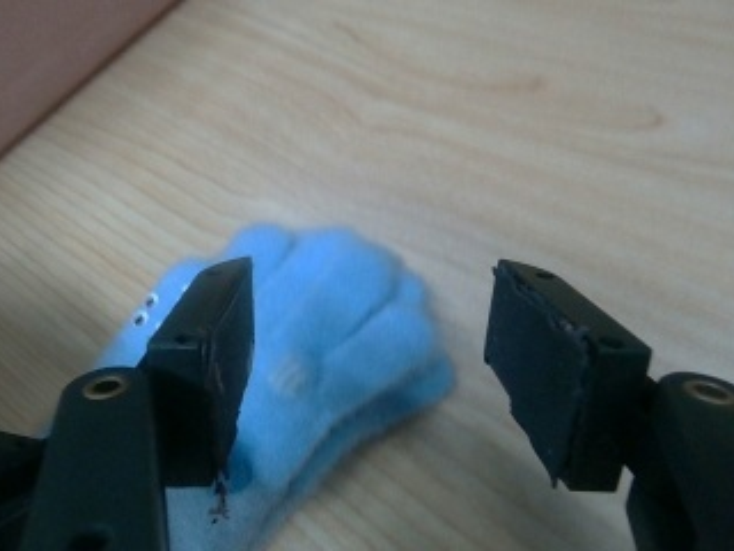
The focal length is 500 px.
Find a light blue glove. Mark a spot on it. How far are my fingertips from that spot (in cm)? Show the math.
Where the fingertips would meet: pixel (362, 304), depth: about 11.2 cm
Light blue glove: pixel (352, 368), depth: about 13.0 cm
Forward = object depth - fingertip depth = 13.0 - 11.2 = 1.8 cm
Right of the fingertips: about -0.1 cm
Down from the fingertips: about 1.8 cm
Straight-line distance = sqrt(forward^2 + right^2 + down^2) = sqrt(1.8^2 + (-0.1)^2 + 1.8^2) = 2.5 cm
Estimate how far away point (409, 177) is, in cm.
17.7
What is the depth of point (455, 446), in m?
0.13
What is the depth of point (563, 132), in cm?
17.3
